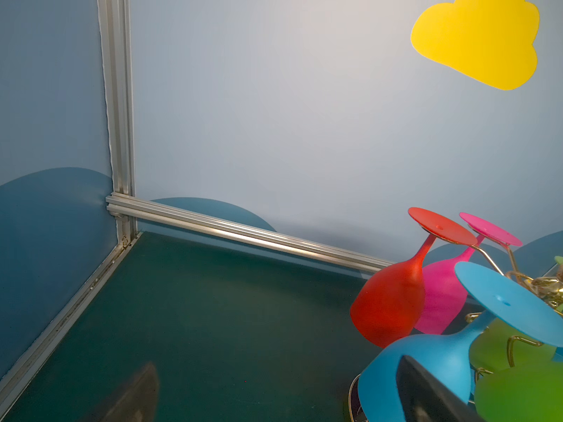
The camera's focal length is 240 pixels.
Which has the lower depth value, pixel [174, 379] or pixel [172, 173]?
pixel [174, 379]
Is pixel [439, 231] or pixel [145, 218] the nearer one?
pixel [439, 231]
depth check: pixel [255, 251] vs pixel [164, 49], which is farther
pixel [255, 251]
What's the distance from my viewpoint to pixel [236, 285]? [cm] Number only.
50.3
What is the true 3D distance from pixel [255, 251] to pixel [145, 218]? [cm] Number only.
26.6
